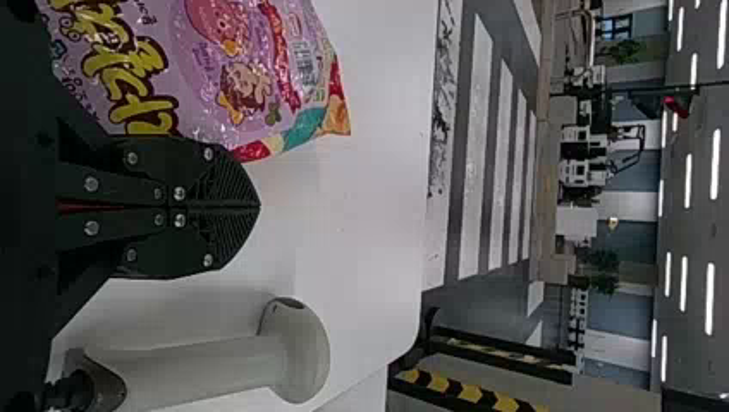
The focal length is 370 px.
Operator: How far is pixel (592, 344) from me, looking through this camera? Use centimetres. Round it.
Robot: About 1306 centimetres.
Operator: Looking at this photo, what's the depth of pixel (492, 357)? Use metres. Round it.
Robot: About 2.02 metres.
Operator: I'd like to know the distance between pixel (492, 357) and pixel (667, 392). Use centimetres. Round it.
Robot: About 94 centimetres.
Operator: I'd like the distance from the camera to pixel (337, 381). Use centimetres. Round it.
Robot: About 40 centimetres.
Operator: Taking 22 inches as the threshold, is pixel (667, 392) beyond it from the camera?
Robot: Yes.
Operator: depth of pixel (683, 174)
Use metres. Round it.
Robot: About 9.14 metres.
